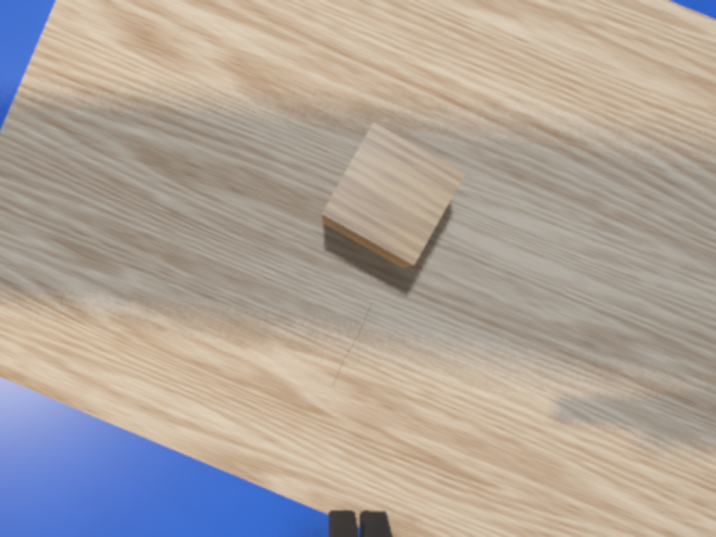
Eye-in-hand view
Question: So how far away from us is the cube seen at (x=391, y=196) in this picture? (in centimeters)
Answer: It's 27.7 centimeters away.

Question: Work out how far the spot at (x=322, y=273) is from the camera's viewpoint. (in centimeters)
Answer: Maybe 31.6 centimeters.

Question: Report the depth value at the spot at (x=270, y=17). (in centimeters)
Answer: It's about 31.8 centimeters away.

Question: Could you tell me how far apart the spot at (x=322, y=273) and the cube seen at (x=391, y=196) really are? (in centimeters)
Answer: It's about 5.8 centimeters.

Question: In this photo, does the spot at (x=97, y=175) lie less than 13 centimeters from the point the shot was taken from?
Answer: no

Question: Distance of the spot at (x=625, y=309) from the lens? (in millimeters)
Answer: 321 millimeters, roughly.

